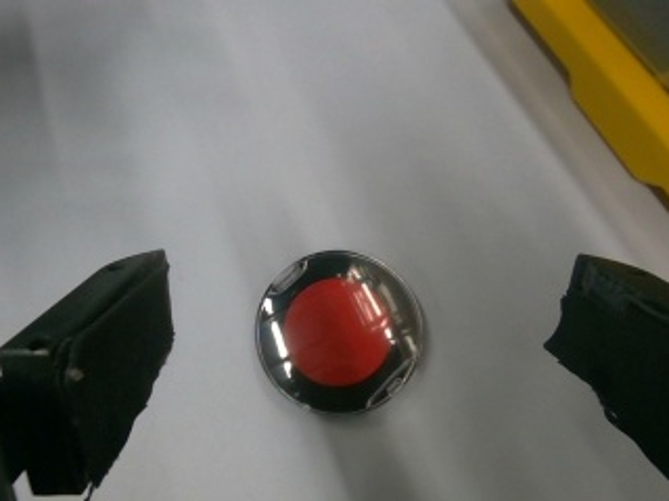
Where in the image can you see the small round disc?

column 337, row 332

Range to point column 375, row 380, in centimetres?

16.0cm

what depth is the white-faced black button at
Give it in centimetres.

White-faced black button not visible

